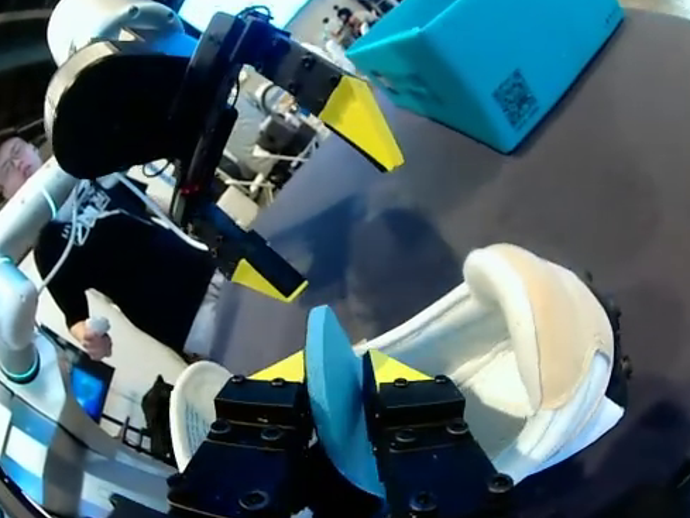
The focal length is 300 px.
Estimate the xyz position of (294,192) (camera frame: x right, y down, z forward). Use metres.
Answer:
(-0.128, -0.166, 0.727)

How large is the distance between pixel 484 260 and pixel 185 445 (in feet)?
0.378

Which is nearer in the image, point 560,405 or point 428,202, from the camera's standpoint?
point 560,405

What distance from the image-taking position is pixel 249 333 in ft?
1.591

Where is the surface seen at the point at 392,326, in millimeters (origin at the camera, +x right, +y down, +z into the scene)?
(42, 59, 254)

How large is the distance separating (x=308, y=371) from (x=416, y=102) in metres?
0.393

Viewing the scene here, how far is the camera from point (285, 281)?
0.523 ft

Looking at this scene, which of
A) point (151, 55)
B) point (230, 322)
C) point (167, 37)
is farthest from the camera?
point (230, 322)

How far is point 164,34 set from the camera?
0.120 meters

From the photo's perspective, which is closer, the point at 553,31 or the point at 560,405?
the point at 560,405

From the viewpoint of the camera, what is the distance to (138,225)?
0.766 meters

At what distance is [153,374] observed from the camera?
7.889 feet

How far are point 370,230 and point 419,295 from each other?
136 millimetres

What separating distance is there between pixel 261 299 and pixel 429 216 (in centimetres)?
34.7

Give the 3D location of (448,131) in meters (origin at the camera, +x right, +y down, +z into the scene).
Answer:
(0.132, -0.160, 0.337)

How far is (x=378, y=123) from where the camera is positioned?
10.4 centimetres

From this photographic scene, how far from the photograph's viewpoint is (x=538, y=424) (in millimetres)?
63

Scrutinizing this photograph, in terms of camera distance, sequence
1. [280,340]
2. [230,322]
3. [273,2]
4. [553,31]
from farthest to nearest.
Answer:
[273,2]
[230,322]
[280,340]
[553,31]

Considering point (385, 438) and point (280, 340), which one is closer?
point (385, 438)

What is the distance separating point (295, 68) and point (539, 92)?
0.786 ft

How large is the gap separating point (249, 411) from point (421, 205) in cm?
28.0

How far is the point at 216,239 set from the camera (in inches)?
6.30

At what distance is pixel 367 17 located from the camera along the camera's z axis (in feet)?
13.469
